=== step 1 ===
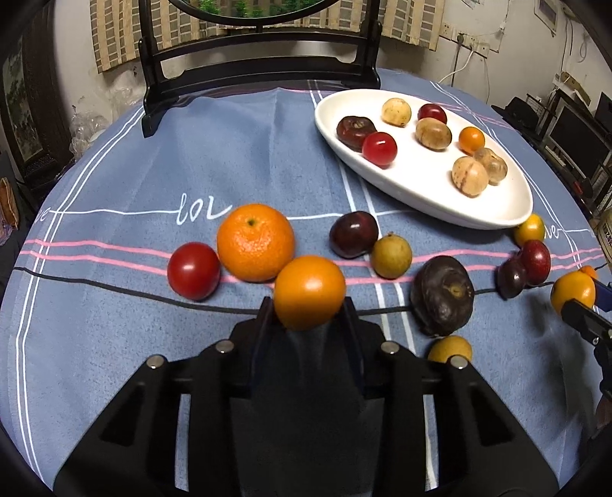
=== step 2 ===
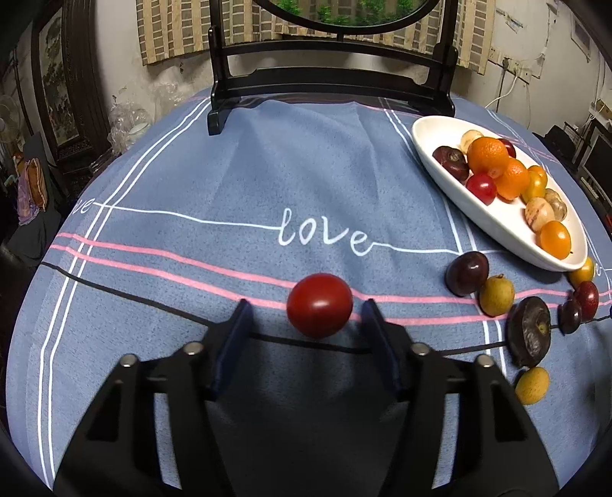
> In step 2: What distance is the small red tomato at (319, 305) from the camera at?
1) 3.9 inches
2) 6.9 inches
1
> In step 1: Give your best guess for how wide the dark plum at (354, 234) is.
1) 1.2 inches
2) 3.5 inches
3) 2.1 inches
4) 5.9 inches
1
